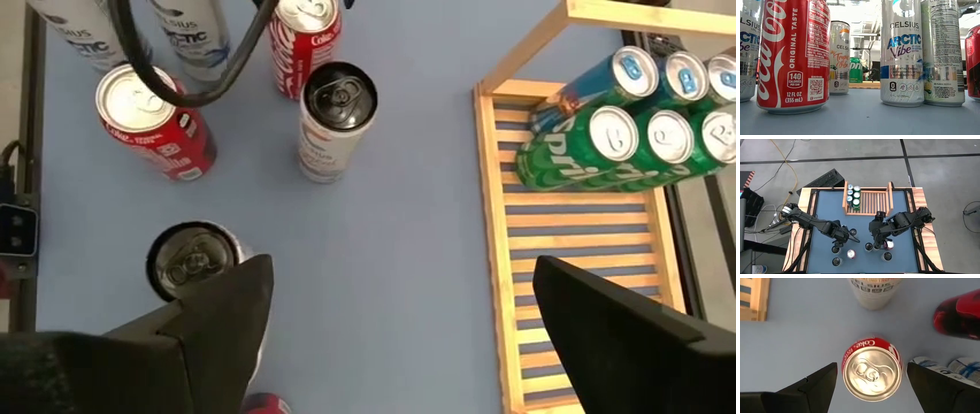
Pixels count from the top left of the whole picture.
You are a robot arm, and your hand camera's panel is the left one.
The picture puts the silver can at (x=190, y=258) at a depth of 22.9cm.
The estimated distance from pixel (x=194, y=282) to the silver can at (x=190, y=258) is 1.4cm.
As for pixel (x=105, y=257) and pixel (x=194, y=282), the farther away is pixel (x=105, y=257).
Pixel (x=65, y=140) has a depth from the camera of 35.7cm.
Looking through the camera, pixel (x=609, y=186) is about 47.7cm away.
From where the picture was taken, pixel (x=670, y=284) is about 46.5cm away.
